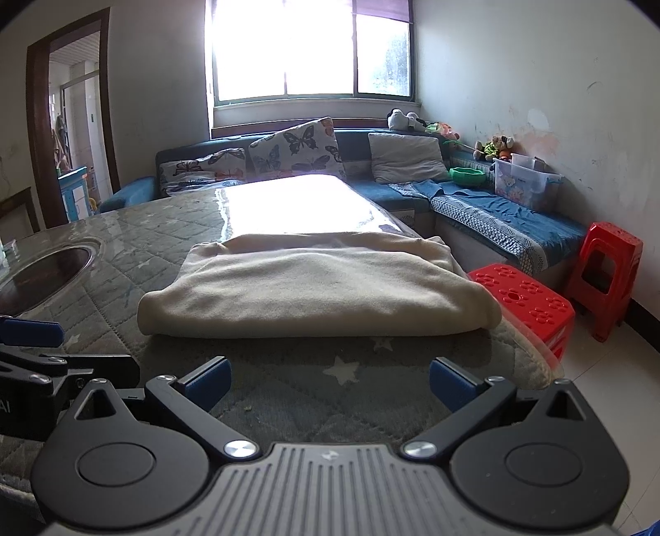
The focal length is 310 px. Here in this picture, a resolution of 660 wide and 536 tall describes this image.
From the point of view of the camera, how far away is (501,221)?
1.34m

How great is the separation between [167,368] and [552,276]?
1587 millimetres

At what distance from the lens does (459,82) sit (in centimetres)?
207.4

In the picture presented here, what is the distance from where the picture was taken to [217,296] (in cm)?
23.5

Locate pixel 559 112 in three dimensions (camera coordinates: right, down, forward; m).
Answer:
(1.444, -1.088, 1.269)

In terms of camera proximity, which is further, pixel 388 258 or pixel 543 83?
pixel 543 83

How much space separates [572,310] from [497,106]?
6.618 ft

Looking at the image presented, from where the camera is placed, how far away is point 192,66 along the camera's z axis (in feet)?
5.24

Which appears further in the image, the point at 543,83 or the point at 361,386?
the point at 543,83

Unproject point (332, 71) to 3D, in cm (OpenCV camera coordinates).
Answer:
(3.6, -211.9, 249.0)

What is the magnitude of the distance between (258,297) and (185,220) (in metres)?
0.34

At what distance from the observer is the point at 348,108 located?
261.3cm

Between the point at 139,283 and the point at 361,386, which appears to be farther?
the point at 139,283

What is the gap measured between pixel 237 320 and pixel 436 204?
1.69 meters

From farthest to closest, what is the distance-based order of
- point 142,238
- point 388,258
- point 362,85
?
point 362,85 > point 142,238 > point 388,258

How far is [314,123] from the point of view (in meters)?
1.90

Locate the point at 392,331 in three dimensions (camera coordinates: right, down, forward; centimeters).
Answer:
(4.5, 3.2, 21.5)

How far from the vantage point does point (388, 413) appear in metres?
0.17

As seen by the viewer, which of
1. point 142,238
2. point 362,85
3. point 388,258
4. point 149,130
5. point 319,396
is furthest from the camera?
point 362,85

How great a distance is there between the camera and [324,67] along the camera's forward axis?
8.025 feet

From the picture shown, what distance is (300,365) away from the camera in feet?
0.68

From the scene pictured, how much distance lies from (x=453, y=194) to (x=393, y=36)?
217.4 cm

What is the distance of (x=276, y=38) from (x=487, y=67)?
191.7 cm
